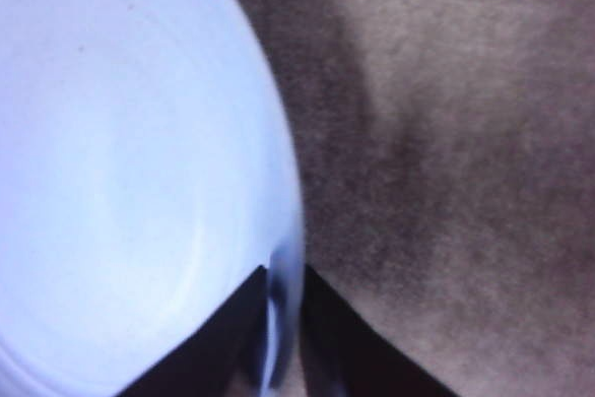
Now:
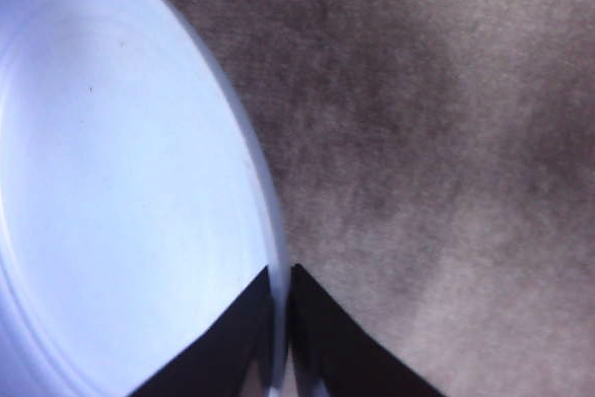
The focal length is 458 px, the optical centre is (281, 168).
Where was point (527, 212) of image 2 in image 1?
[471, 286]
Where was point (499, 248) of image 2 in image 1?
[439, 329]
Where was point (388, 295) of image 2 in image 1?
hidden
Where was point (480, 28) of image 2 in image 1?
[404, 50]
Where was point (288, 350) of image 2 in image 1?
on the gripper
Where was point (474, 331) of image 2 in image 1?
out of view
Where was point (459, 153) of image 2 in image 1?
[385, 210]
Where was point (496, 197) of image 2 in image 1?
[432, 266]
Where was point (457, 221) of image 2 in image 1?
[387, 295]
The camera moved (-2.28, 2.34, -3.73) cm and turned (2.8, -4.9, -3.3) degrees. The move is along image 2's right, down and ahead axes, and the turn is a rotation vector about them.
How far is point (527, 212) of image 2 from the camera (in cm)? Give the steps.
Same point in image 1: (471, 286)
Lens distortion: small
Without the rotation = (471, 286) rotated by (-2.8, 4.9, 3.3) degrees = (514, 328)
Parallax in y = 328 - 212 = 116 px
Pixels from centre = 328 - 168 = 160 px
Depth = (focal length × move down - pixels from centre × move ahead) / parallax = (458 × 2.34 - 160 × (-3.73)) / 116 = (1071.72 - (-596.8)) / 116 = 1668.52 / 116 = 14.4 cm
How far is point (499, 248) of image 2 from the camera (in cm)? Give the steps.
Same point in image 1: (439, 329)
Lens distortion: small
Without the rotation = (439, 329) rotated by (-2.8, 4.9, 3.3) degrees = (477, 371)
Parallax in y = 371 - 248 = 123 px
Pixels from centre = 371 - 168 = 203 px
Depth = (focal length × move down - pixels from centre × move ahead) / parallax = (458 × 2.34 - 203 × (-3.73)) / 123 = (1071.72 - (-757.19)) / 123 = 1828.91 / 123 = 14.9 cm
